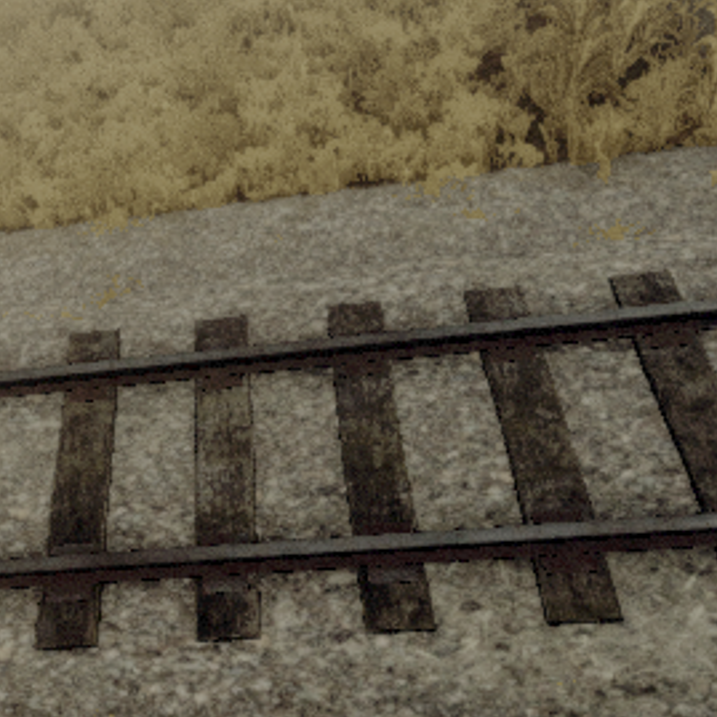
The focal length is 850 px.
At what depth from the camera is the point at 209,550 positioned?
17.6 ft

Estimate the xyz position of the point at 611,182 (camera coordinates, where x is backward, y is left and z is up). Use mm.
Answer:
(-7679, -2020, 1489)

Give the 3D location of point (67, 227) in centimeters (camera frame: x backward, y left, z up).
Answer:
(-766, 276, 124)

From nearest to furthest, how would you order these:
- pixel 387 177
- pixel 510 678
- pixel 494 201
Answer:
pixel 510 678 < pixel 494 201 < pixel 387 177

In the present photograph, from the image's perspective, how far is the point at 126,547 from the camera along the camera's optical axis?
5598mm

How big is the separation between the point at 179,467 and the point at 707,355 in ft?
12.0

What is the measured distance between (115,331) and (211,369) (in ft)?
3.01

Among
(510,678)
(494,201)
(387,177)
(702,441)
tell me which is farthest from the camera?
(387,177)

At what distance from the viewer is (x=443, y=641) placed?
530cm

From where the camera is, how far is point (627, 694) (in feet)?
17.1

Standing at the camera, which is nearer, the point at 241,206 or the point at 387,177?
the point at 241,206

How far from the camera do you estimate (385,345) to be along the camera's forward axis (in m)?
6.29

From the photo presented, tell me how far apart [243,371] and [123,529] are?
1452mm

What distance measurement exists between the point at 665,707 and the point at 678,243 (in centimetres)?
344

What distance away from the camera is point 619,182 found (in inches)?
302

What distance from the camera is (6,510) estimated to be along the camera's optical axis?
5.75 m

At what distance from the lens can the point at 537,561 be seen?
18.2 feet

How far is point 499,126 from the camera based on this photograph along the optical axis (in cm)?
894

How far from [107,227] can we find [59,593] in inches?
136

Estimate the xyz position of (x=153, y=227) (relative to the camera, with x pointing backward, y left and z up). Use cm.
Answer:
(-757, 190, 120)

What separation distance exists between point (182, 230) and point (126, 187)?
3.17 feet

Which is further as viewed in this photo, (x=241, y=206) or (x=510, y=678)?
(x=241, y=206)

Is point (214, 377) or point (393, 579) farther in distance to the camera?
point (214, 377)
